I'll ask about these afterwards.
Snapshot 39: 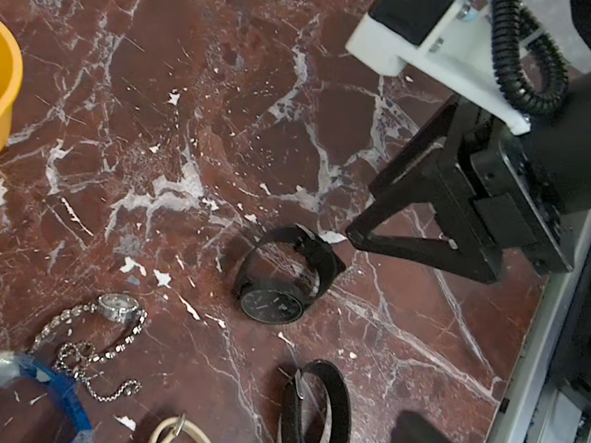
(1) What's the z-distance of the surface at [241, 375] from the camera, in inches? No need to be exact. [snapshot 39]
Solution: 12
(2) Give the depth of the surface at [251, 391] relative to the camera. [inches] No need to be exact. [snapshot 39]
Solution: 12
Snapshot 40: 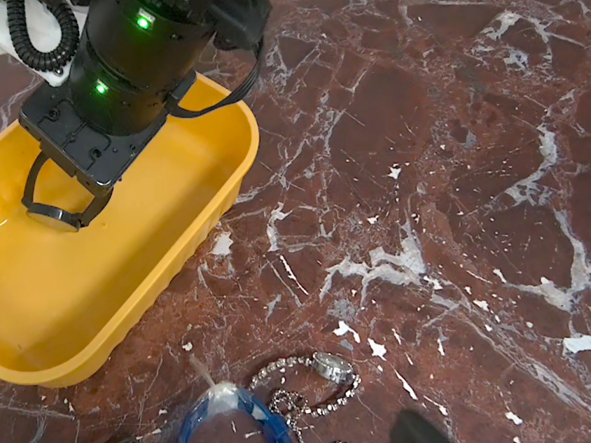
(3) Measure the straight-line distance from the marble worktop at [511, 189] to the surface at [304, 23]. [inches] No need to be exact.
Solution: 9
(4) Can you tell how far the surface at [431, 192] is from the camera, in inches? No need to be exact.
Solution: 17
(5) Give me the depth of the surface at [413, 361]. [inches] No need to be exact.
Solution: 14
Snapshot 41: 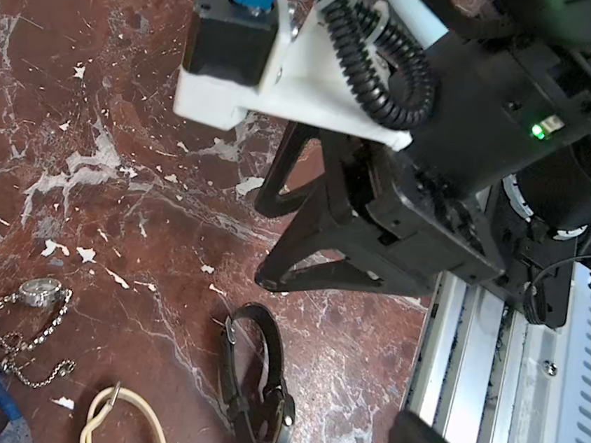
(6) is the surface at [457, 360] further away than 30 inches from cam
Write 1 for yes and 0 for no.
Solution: 0
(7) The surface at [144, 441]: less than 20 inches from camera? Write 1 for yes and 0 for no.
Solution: 1
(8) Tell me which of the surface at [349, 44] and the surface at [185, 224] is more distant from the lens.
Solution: surface at [185, 224]
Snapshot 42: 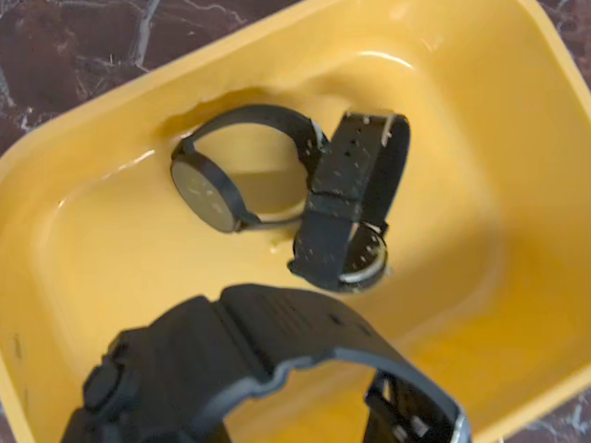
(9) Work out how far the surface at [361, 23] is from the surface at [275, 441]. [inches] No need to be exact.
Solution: 7
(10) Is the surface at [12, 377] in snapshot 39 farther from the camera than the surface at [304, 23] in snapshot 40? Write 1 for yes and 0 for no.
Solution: 0
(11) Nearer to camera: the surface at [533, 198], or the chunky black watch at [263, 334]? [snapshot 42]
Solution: chunky black watch at [263, 334]
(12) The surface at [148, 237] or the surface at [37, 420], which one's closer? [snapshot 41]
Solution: surface at [37, 420]
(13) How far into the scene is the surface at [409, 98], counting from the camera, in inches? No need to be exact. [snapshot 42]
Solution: 10
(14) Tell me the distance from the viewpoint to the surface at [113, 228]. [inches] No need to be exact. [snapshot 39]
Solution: 12
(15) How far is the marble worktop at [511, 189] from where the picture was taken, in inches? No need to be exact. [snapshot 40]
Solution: 17
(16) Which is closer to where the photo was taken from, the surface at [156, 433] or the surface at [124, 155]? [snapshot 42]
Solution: surface at [156, 433]
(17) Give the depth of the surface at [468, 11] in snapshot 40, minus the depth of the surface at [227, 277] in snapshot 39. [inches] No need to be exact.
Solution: 9
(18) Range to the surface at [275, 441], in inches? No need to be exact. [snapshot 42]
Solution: 9
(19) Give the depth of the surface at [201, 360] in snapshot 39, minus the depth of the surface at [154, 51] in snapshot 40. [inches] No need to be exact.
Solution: 5
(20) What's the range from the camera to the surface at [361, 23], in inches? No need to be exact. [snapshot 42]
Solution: 9
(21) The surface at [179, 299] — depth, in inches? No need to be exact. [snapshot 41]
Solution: 12
